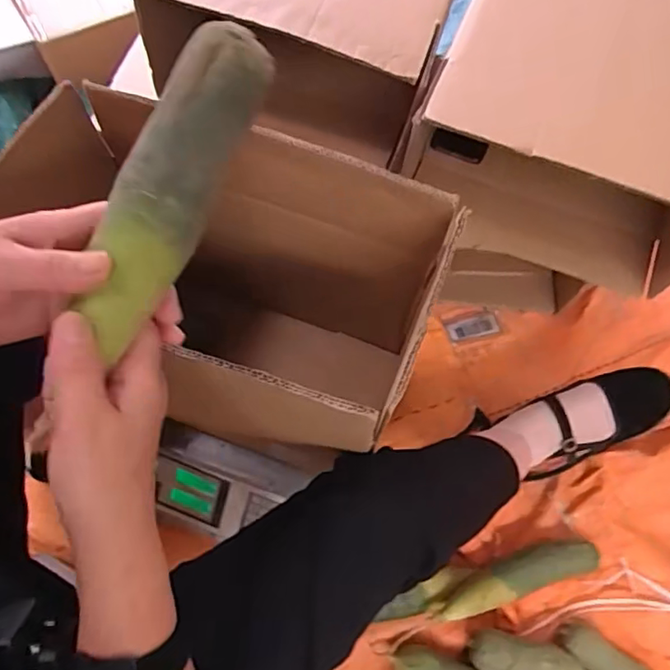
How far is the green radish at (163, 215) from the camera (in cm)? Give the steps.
Edges: (249, 29), (101, 359)
Real size ≈ 19.5 cm
Size in pixels = √((249 - 101)² + (359 - 29)²) = 362 px
Focal length ≈ 570 px
Distance = focal length × real size / size in pixels = 570 × 19.5 / 362 = 30.7 cm
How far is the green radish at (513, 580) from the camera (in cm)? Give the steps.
Edges: (428, 612), (594, 546)
Real size ≈ 23.5 cm
Size in pixels = √((594 - 428)² + (612 - 546)²) = 179 px
Distance = focal length × real size / size in pixels = 570 × 23.5 / 179 = 74.8 cm
